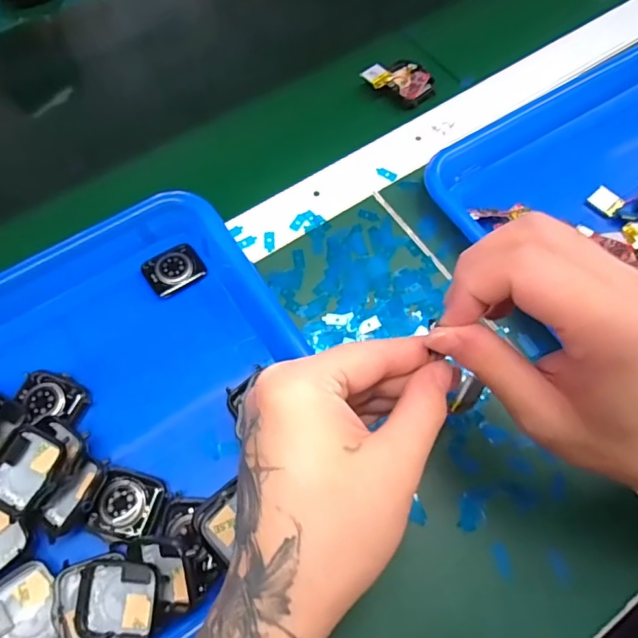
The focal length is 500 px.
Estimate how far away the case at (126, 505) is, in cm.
28.6
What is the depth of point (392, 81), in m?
0.42
